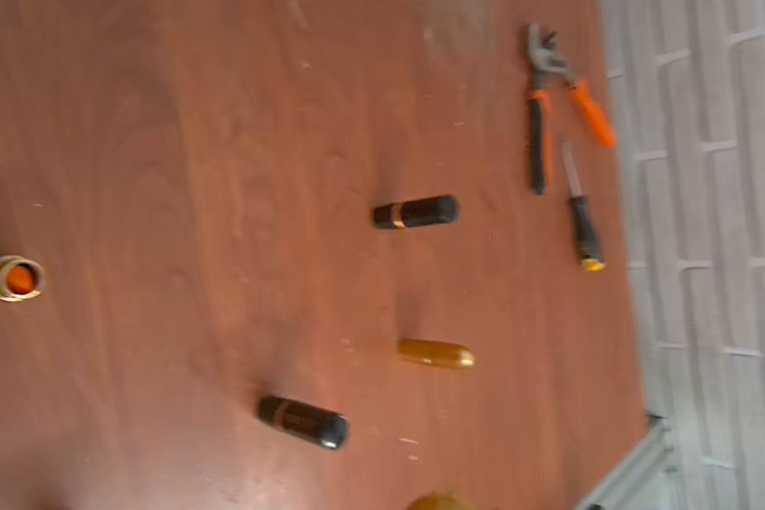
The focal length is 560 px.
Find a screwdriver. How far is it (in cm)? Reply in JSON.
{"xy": [586, 242], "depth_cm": 68.3}
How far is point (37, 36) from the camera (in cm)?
30.3
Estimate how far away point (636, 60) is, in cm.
78.9
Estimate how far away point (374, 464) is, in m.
0.45
